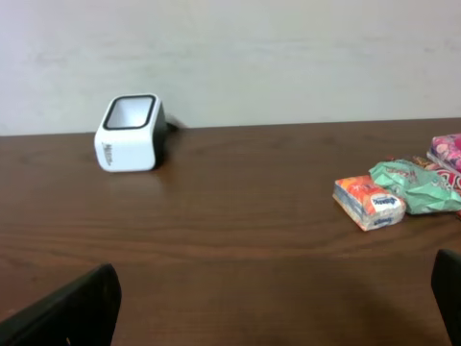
How far should you strafe to line up with the green packet @ <418, 185>?
[A] 16.9 cm left [B] 16.9 cm right
Answer: [B] 16.9 cm right
Along the gripper's pointing direction, how far is the fingertip plane from the green packet @ <418, 185>?
[A] 51.0 cm [B] 24.1 cm [C] 16.6 cm [D] 35.1 cm
Answer: [B] 24.1 cm
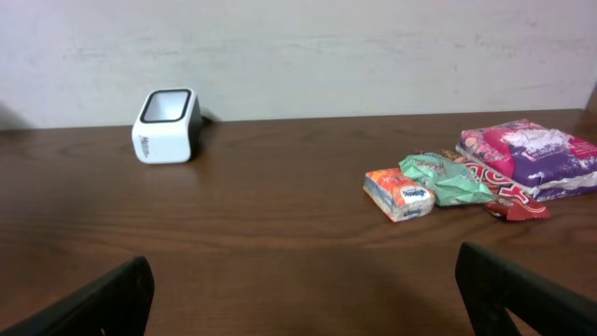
How far should you strafe to line up with the green packet @ <444, 176>?
[A] 17.1 cm left [B] 17.1 cm right
Answer: [B] 17.1 cm right
Along the gripper's pointing direction, how far is the fingertip plane from the green packet @ <444, 176>?
[A] 44.6 cm [B] 24.4 cm
Answer: [B] 24.4 cm
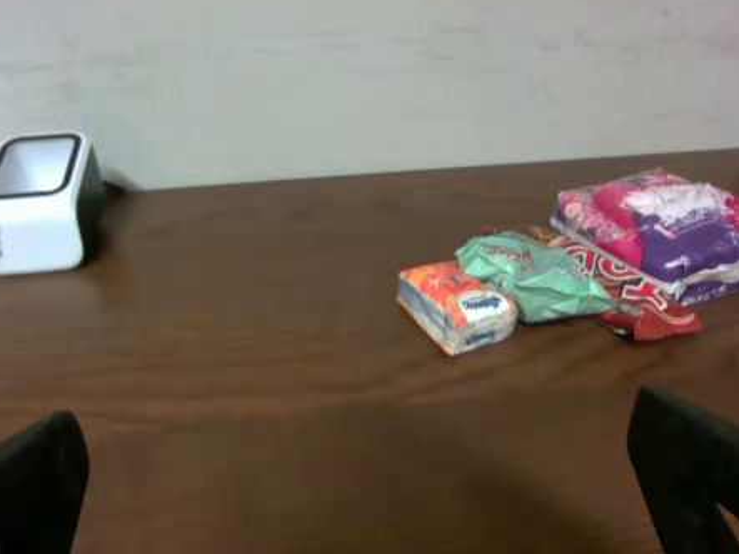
How far should you strafe to line up with the green packet @ <526, 269>?
[A] 12.6 cm right [B] 12.6 cm left
Answer: [A] 12.6 cm right
Along the gripper's pointing direction, how far is the fingertip plane from the green packet @ <526, 269>?
[A] 57.2 cm [B] 123.1 cm [C] 265.0 cm [D] 26.6 cm
Answer: [D] 26.6 cm
